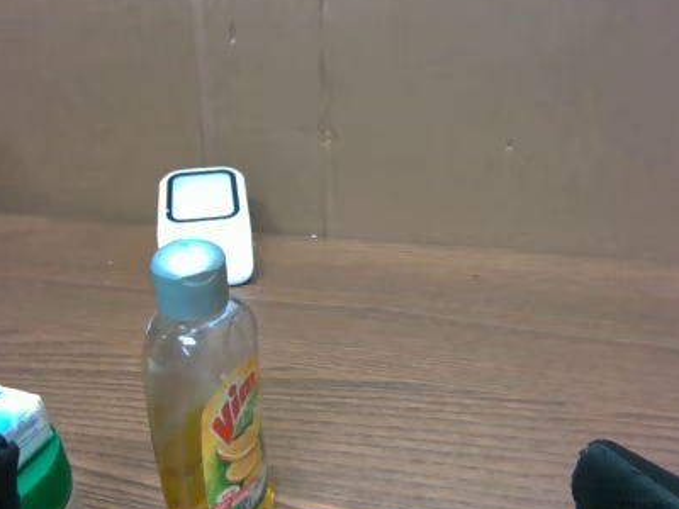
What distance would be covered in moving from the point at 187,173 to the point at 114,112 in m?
0.156

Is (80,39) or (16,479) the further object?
(80,39)

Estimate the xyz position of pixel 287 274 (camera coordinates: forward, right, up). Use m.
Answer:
(0.568, -0.054, -0.020)

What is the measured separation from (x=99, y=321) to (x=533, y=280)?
41.5cm

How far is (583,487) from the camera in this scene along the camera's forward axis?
94mm

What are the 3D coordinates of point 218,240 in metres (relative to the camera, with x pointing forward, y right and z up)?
(0.523, -0.116, 0.014)

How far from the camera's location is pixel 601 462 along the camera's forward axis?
8.8cm

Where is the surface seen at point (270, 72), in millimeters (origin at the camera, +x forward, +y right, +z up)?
(595, -75, 197)

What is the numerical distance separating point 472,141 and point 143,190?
0.404 metres

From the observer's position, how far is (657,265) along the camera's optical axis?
0.581 metres

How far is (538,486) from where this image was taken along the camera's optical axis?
31.9 centimetres

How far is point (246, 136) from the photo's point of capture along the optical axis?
63.1 cm

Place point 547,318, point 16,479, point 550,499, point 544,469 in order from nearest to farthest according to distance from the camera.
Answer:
point 16,479, point 550,499, point 544,469, point 547,318

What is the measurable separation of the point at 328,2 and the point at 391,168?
181 mm

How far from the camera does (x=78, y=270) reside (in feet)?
1.902

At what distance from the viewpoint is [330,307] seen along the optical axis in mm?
505

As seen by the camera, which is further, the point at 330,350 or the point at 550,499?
the point at 330,350

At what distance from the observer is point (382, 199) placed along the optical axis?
62.6cm

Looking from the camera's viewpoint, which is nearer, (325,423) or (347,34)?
(325,423)

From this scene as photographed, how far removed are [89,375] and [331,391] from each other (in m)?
0.189

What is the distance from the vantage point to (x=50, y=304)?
51.4 centimetres

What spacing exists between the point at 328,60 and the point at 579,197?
0.971 ft

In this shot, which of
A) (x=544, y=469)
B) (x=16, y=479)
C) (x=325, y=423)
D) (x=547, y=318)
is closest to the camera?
(x=16, y=479)
